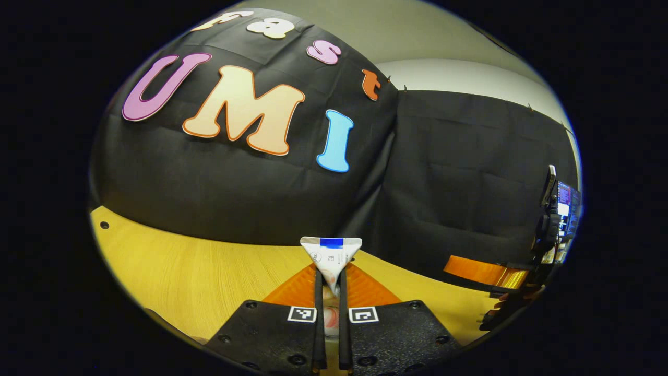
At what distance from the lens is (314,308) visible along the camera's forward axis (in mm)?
65

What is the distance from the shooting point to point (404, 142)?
0.930m

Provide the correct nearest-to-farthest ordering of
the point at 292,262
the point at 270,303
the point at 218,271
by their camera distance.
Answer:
the point at 270,303
the point at 218,271
the point at 292,262

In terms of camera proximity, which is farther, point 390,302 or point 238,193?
point 238,193

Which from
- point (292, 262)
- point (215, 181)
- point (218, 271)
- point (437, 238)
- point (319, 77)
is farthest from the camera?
point (437, 238)

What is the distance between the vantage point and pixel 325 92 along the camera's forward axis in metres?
0.589

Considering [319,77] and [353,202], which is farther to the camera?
[353,202]

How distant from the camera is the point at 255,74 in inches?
15.19

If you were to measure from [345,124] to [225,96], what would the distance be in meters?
0.511

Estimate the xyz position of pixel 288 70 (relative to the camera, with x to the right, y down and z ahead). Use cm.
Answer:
(-17.4, -53.4, 45.7)

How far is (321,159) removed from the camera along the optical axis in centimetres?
61.1

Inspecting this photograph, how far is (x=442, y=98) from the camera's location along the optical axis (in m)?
0.771

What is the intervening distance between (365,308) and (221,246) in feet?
1.622

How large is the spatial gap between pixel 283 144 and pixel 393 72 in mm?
1333

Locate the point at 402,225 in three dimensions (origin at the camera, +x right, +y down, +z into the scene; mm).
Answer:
(391, 210, 884)

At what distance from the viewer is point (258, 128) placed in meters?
0.450

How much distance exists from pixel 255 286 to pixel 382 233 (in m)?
0.815

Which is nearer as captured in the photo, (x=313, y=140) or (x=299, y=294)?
(x=299, y=294)

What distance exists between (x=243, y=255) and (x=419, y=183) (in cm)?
91.0

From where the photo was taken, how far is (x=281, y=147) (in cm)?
51.0

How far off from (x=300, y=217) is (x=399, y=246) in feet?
2.079

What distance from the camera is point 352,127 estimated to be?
71.4 cm

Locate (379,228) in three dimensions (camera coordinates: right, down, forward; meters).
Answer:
(0.273, 0.247, 0.960)
